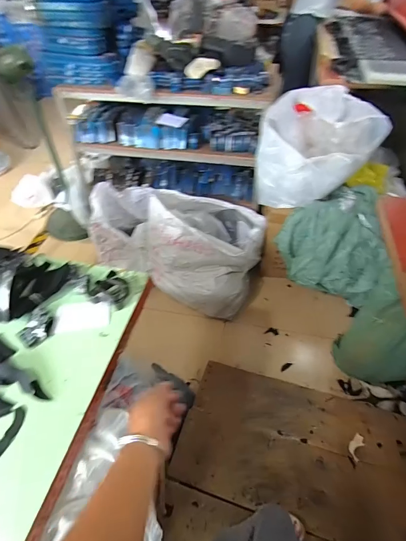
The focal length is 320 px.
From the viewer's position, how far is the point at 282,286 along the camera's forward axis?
1941 millimetres

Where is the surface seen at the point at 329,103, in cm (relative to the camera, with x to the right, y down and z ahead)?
(53.7, -71.0, 135.9)

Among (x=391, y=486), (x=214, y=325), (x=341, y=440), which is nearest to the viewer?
(x=391, y=486)

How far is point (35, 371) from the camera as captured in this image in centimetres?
83.9

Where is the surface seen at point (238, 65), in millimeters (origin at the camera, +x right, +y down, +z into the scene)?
(181, -1036, 1613)

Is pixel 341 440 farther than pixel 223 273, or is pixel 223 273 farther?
pixel 223 273

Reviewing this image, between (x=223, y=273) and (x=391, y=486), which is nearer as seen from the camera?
(x=391, y=486)

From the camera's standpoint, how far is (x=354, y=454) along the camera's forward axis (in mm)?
1223

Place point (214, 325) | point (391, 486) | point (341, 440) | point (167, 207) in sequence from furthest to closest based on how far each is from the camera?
point (214, 325) → point (167, 207) → point (341, 440) → point (391, 486)

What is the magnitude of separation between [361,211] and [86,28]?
1.542m

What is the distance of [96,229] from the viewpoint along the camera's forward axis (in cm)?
180.9

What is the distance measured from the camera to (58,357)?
2.857ft

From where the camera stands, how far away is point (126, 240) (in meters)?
1.911

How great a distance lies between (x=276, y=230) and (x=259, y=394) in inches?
36.04

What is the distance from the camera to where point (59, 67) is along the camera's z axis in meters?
1.558

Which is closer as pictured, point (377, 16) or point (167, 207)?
point (167, 207)

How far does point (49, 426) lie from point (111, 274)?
454 mm

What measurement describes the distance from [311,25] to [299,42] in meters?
0.138

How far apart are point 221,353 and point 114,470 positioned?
54.87 inches

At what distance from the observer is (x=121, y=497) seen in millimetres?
378

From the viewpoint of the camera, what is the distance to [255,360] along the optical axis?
1695 mm

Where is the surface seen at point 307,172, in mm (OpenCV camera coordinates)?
(452, -422, 1374)

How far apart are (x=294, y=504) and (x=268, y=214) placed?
1.348m
